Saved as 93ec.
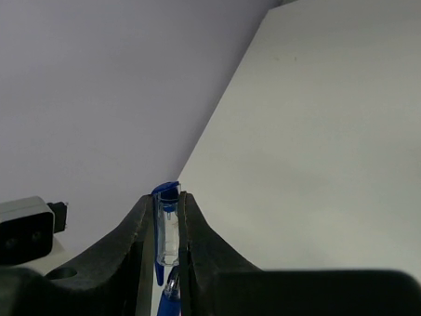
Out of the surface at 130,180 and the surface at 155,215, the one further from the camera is the surface at 130,180.
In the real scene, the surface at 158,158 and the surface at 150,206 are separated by 61.9 centimeters, point to point.
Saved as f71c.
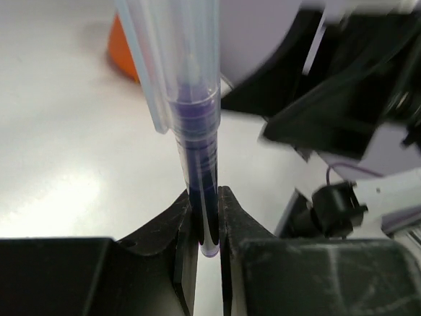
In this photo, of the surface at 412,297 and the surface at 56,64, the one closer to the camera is the surface at 412,297.
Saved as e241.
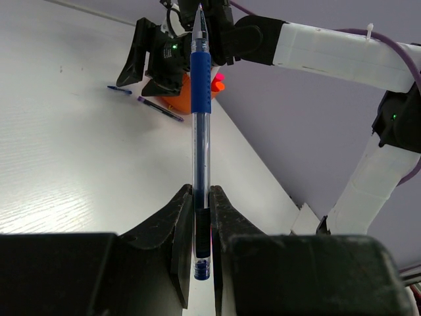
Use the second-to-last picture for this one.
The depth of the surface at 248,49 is 74.2 centimeters.
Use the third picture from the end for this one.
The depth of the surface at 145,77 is 70.5 centimeters.
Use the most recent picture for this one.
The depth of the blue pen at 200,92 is 12.6 centimeters.
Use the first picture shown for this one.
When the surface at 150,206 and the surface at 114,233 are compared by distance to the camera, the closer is the surface at 114,233.
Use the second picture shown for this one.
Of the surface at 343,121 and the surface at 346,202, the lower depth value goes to the surface at 343,121.
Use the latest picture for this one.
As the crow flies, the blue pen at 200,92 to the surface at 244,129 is 73.5 centimeters.
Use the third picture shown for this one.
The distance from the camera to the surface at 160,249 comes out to 6.1 centimeters.
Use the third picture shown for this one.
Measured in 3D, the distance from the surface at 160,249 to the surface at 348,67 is 36.1 centimeters.
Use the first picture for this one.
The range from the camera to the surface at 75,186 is 68.2 centimeters.
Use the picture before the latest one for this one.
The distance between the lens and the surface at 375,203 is 44.5 centimeters.
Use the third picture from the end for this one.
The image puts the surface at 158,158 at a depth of 74.3 centimeters.
